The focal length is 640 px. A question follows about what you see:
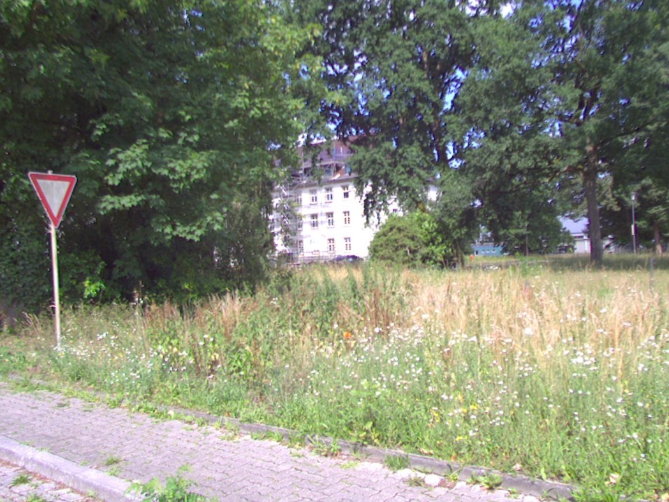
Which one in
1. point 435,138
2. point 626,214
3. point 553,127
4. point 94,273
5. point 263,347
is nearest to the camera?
point 263,347

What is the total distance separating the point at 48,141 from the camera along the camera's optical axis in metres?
11.3

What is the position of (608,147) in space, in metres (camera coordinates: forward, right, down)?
(36.17, 15.39, -5.64)

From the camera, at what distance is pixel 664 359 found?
15.9ft

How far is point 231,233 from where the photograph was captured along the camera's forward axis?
12175mm

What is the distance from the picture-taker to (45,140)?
42.2ft

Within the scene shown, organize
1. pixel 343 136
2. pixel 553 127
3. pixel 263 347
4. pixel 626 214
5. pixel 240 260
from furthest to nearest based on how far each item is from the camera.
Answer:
pixel 626 214
pixel 343 136
pixel 553 127
pixel 240 260
pixel 263 347

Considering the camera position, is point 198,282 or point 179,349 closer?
point 179,349

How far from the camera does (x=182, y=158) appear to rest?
37.1 feet

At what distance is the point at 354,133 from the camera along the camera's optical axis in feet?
180

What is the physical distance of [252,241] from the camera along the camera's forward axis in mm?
20475

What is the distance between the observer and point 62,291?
1149 cm

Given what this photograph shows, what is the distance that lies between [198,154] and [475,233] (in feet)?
107

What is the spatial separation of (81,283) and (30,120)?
304 centimetres

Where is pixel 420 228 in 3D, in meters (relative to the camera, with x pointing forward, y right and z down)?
(37.32, 5.02, -1.31)

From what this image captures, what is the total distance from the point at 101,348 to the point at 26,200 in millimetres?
3831

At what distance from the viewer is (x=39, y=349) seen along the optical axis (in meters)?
9.12

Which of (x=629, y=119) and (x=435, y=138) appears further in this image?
(x=435, y=138)

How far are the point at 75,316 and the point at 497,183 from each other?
31277 millimetres

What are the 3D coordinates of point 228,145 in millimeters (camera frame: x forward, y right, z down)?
(13480, -2255, -2173)

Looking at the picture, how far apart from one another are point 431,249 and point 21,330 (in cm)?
2780

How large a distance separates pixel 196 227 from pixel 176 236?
4.96 feet
